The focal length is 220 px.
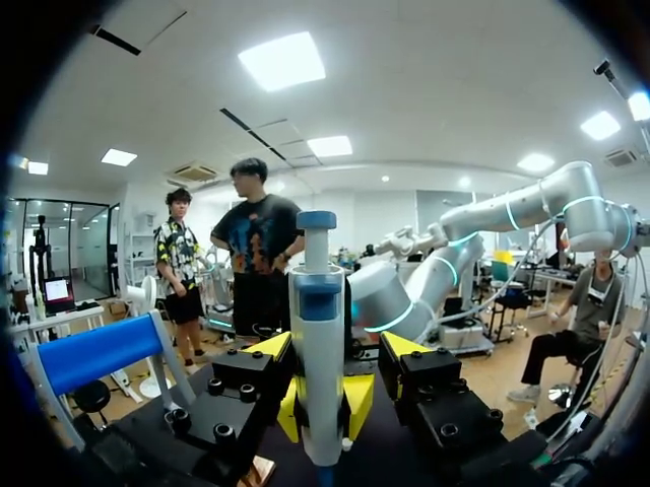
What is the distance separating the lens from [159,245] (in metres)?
1.300

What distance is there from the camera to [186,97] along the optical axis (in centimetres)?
130.4

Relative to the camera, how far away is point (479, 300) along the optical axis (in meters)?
2.382

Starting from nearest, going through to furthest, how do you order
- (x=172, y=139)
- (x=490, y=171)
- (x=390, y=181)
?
(x=172, y=139), (x=490, y=171), (x=390, y=181)

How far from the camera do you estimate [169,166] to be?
2.753 m

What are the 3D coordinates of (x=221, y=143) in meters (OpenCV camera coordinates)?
(-1.609, -1.574, 2.474)

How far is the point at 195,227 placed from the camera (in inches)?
184.81

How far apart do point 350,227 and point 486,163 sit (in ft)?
11.335

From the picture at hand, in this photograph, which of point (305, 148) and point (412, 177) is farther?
point (412, 177)

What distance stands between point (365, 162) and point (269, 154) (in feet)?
5.482

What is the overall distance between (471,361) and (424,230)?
3.844 m

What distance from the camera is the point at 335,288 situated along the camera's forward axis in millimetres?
78

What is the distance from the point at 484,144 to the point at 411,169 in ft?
5.033

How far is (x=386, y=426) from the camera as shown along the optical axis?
1.128 feet

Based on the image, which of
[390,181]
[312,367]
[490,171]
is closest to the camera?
[312,367]

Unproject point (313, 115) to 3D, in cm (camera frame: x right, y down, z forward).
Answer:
(-24.9, -160.1, 210.8)

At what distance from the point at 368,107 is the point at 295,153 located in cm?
161.6

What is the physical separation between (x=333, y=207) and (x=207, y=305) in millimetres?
3669

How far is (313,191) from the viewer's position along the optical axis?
208.71 inches

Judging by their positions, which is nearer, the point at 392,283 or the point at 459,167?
the point at 392,283

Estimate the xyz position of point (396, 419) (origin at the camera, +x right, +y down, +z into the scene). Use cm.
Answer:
(13.7, 37.0, 36.2)

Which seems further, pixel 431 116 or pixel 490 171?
pixel 490 171

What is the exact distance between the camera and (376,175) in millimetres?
4074
